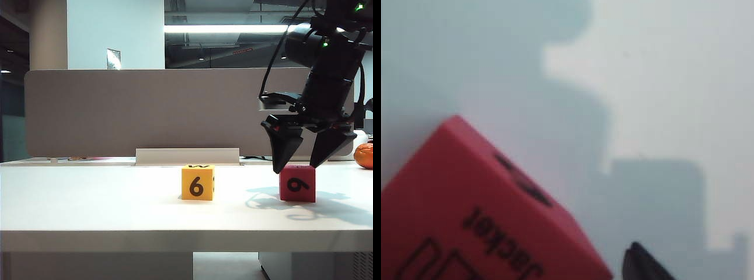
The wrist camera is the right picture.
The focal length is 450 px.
The horizontal and vertical correction to target the red block at (456, 223) is 0.1 centimeters left and 0.4 centimeters up.
Looking down the gripper's axis, the fingertips are behind the red block at (456, 223) by 0.5 centimeters.
